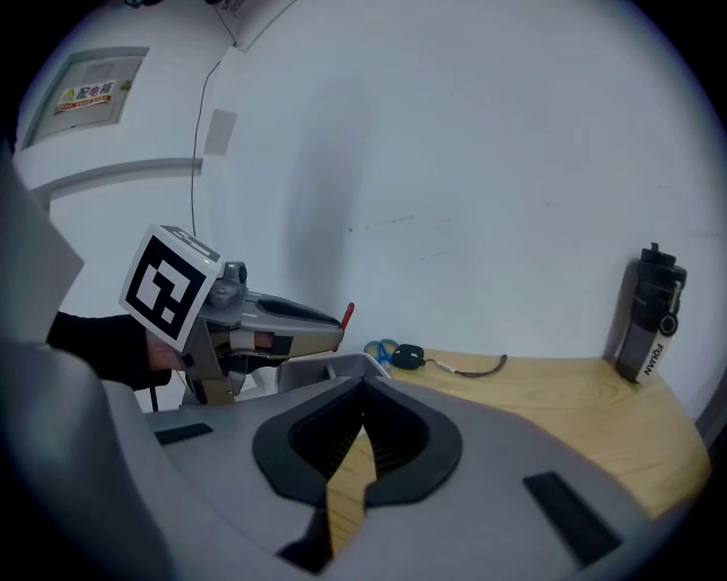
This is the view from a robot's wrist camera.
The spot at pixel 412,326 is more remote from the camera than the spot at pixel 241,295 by nineteen centimetres.
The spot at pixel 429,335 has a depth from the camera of thirty-one centimetres.
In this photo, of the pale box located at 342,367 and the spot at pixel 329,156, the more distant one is the spot at pixel 329,156.
